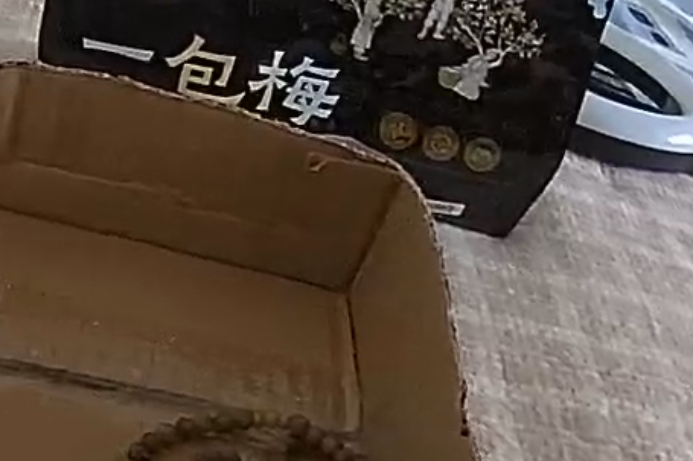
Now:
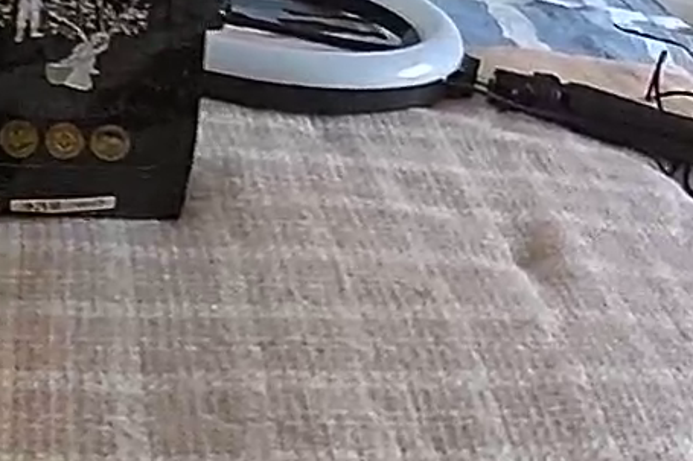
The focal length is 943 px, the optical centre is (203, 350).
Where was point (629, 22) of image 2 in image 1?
out of view
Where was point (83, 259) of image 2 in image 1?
hidden
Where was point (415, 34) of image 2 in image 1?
[674, 102]
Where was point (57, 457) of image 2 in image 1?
hidden
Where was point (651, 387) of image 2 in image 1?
out of view
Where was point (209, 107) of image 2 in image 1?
hidden
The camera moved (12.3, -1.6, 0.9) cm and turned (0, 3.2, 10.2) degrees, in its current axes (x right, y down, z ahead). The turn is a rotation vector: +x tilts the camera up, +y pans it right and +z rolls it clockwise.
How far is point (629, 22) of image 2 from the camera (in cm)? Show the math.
In image 1: out of view, so can't triangulate
Estimated depth ≈ 80.5 cm
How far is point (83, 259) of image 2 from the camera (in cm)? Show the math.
In image 1: hidden, so can't triangulate
Estimated depth ≈ 40.2 cm
